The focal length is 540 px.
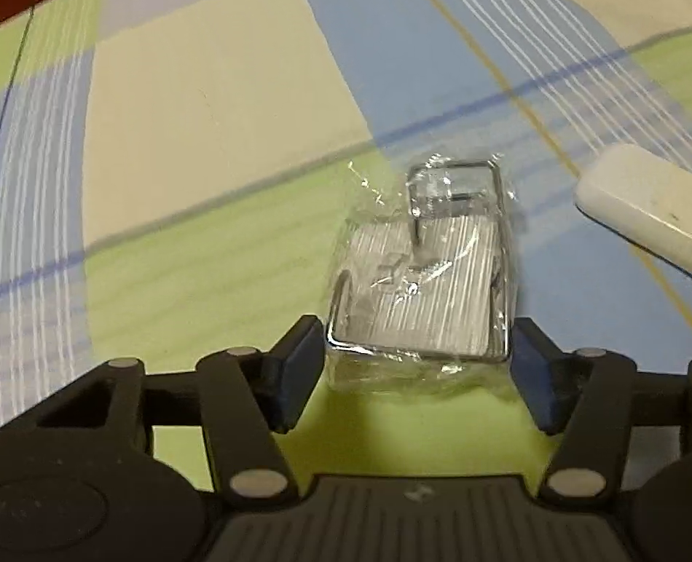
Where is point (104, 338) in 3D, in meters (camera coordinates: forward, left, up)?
(0.209, 0.100, -0.026)

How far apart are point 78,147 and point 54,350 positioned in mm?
117

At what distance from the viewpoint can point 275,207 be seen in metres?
0.226

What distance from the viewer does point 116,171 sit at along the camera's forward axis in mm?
252

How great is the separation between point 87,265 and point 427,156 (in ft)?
0.524

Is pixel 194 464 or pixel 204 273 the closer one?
pixel 194 464

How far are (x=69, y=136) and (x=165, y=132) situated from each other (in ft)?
0.218

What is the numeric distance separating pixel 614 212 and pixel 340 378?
11.8 centimetres

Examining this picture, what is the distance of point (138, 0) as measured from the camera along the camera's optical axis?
33.0cm

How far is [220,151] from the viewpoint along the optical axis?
9.69 inches

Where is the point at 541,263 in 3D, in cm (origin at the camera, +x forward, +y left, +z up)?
(19.3, -7.2, 0.5)

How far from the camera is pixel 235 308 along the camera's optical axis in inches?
8.11

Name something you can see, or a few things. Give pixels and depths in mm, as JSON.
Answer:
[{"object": "wrapped metal rack", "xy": [423, 270], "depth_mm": 166}]

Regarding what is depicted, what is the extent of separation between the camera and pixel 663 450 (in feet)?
0.483

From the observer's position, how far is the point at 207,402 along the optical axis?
8.8 centimetres

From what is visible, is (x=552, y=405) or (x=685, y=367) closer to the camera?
(x=552, y=405)

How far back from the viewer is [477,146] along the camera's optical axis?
0.224 meters

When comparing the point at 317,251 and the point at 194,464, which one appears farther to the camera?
the point at 317,251
